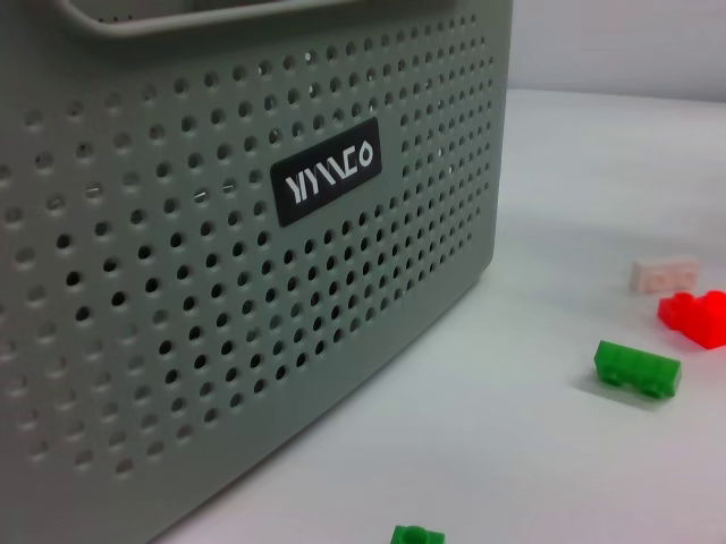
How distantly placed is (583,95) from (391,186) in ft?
2.011

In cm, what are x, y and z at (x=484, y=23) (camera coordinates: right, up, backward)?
(5.7, 11.3, -30.9)

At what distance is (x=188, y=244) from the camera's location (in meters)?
0.200

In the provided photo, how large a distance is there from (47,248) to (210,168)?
5.1 cm

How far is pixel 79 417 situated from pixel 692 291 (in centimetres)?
30.9

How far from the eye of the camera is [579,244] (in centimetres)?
42.8

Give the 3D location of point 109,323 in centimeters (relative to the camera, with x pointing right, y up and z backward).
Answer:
(-6.6, -1.3, -18.7)

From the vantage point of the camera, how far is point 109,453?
0.649ft

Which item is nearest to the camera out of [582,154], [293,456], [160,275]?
[160,275]

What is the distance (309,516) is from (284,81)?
0.144 meters

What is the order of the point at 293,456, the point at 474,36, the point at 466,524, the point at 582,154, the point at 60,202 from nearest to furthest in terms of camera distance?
1. the point at 60,202
2. the point at 466,524
3. the point at 293,456
4. the point at 474,36
5. the point at 582,154

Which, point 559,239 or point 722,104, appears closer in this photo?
point 559,239

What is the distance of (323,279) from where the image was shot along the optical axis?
0.250m

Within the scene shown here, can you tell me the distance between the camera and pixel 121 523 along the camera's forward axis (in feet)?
0.682

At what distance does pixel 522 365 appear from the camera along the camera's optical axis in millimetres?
311

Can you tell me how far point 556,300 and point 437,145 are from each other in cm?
12.0

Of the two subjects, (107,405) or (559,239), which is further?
(559,239)

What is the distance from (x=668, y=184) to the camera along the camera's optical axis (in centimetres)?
51.7

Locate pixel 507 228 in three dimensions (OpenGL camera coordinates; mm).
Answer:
(100, 32, -458)

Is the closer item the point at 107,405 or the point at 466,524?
the point at 107,405

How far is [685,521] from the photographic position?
225 millimetres

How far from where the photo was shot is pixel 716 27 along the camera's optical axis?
731 mm

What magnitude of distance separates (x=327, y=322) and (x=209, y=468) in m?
0.066
